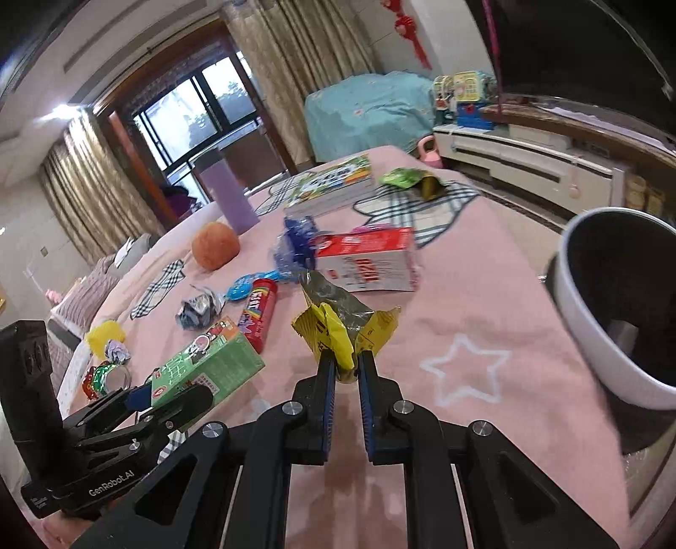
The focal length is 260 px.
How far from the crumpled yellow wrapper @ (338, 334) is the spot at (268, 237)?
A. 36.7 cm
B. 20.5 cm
A.
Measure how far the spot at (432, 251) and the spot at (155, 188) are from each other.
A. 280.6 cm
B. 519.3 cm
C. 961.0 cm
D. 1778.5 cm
A.
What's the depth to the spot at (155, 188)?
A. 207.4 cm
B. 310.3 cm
A.
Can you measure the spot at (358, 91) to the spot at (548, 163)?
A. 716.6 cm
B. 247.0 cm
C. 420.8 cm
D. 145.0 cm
D.
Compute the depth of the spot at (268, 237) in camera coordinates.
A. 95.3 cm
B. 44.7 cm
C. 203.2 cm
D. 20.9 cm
B.
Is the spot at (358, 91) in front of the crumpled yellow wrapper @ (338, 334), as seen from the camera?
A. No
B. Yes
A.
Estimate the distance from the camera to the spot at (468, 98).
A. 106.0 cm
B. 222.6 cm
A.
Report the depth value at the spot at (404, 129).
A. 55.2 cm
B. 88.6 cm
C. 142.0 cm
C.
